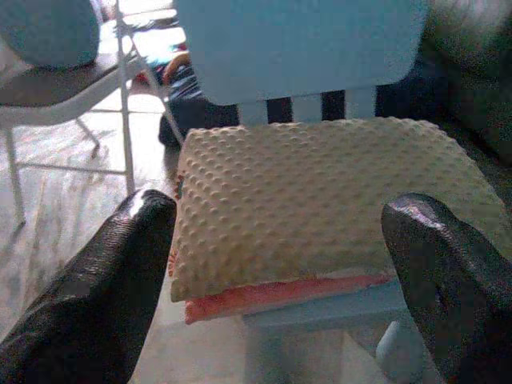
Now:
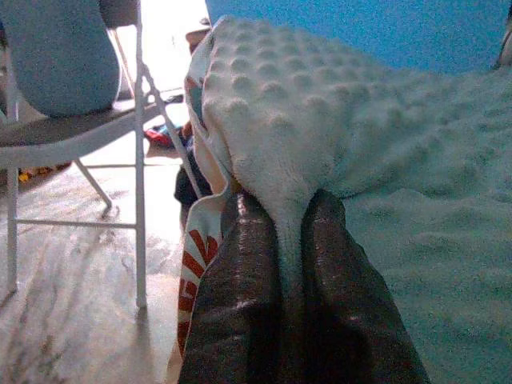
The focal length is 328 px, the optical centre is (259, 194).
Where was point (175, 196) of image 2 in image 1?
[159, 139]
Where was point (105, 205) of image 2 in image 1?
[93, 144]
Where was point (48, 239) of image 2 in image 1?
[45, 176]
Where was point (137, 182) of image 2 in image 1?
[124, 136]
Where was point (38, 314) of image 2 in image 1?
[48, 241]
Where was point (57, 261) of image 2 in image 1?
[56, 196]
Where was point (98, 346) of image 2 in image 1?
hidden
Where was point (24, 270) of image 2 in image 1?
[28, 204]
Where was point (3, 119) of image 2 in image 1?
out of view
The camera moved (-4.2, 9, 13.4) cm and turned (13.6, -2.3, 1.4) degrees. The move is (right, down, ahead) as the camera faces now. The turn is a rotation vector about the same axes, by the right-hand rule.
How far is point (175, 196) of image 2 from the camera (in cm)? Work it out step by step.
Match in image 1: (159, 139)
Lens distortion: small
Without the rotation = (159, 139) rotated by (-13.6, 2.3, -1.4) degrees = (174, 220)
Shift in y = 220 - 196 = 24 px
Pixels from centre = 220 - 194 = 26 px
Depth = (focal length × move down - pixels from centre × move ahead) / shift = (328 × 9 - 26 × 13.4) / 24 = (2952 - 348.4) / 24 = 2603.6 / 24 = 108.5 cm
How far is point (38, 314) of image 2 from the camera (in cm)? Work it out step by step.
Match in image 1: (48, 241)
Lens distortion: small
Without the rotation = (48, 241) rotated by (-13.6, 2.3, -1.4) degrees = (55, 328)
Shift in x = 55 - 38 = 17 px
Pixels from centre = 55 - 259 = -204 px
Depth = (focal length × move right - pixels from centre × move ahead) / shift = (328 × (-4.2) - (-204) × 13.4) / 17 = (-1377.6 - (-2733.6)) / 17 = 1356 / 17 = 79.8 cm
